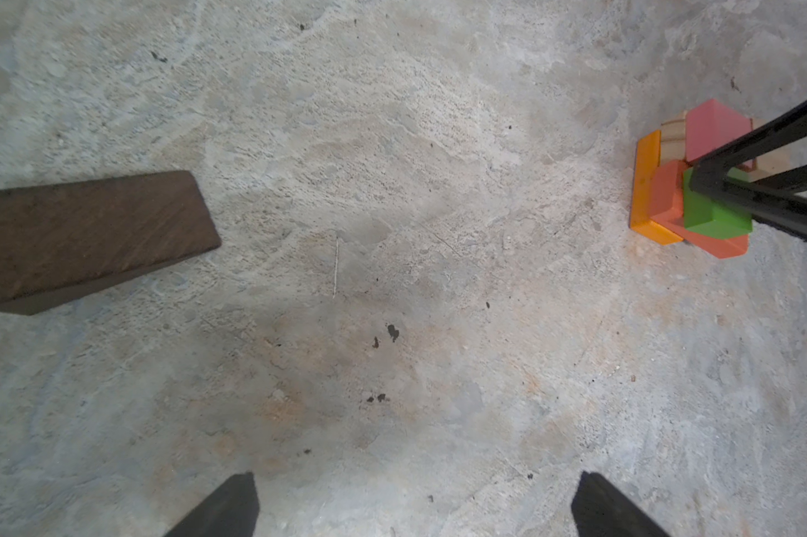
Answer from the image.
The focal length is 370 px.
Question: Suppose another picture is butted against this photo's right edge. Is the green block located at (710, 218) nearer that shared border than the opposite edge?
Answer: Yes.

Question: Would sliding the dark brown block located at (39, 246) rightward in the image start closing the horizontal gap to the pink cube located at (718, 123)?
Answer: Yes.

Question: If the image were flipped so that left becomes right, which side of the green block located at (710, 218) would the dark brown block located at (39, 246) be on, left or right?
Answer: Right.

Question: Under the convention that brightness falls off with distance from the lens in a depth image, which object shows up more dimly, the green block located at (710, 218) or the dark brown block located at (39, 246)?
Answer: The green block.

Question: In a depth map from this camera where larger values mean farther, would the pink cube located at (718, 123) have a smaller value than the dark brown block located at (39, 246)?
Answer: No.

